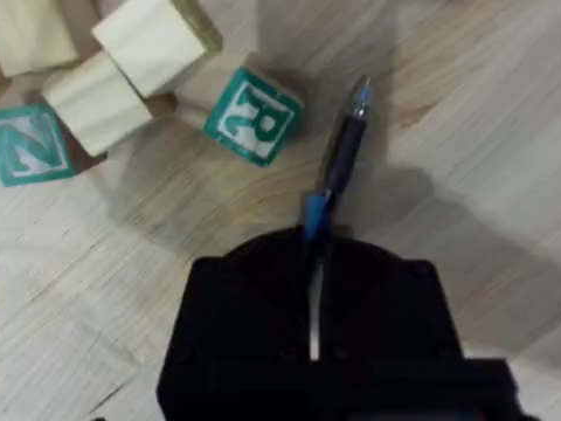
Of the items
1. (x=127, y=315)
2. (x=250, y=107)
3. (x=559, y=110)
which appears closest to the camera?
(x=250, y=107)

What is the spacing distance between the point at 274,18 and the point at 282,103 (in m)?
0.045

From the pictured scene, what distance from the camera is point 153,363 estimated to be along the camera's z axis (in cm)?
23.9

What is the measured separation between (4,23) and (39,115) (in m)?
0.032

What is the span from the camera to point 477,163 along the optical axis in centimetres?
19.5

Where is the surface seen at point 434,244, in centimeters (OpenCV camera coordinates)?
(7.7, 1.7, 20.9)

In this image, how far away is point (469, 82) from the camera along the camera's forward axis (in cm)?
18.3

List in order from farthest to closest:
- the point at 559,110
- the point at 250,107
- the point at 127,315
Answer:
the point at 127,315 > the point at 559,110 > the point at 250,107

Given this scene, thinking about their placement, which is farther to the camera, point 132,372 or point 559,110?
point 132,372

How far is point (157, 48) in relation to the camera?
156 millimetres

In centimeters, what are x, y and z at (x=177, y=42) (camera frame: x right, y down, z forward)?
(-3.7, -6.0, 15.5)

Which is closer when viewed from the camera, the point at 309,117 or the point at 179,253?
the point at 309,117

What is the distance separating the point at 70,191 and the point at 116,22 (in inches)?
3.49

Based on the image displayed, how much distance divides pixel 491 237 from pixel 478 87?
0.244 feet

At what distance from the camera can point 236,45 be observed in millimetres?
184

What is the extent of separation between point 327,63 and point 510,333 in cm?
17.2

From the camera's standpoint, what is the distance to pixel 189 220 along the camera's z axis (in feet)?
0.691

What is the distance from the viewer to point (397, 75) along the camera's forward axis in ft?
0.604

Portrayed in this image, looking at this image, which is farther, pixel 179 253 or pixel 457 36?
pixel 179 253

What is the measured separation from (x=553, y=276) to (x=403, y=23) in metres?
0.148

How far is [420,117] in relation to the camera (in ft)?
0.621

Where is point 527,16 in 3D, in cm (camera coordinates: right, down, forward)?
(10.5, -8.2, 17.4)

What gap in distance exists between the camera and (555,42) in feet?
0.578
